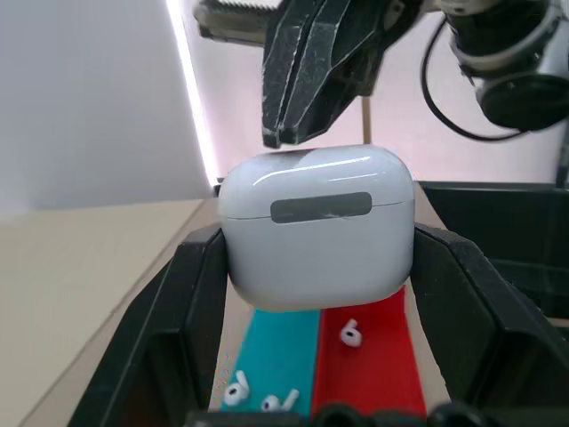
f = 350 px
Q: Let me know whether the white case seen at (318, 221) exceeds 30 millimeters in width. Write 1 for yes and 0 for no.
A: 1
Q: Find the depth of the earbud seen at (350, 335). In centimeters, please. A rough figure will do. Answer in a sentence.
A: The earbud seen at (350, 335) appears at a camera distance of 31 centimeters.
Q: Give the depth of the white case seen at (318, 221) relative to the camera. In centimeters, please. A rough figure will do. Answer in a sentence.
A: The z-distance from the camera to the white case seen at (318, 221) is 9 centimeters.
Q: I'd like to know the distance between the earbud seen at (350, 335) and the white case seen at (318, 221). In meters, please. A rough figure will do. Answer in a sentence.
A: In the real scene, the earbud seen at (350, 335) and the white case seen at (318, 221) are separated by 0.25 meters, point to point.
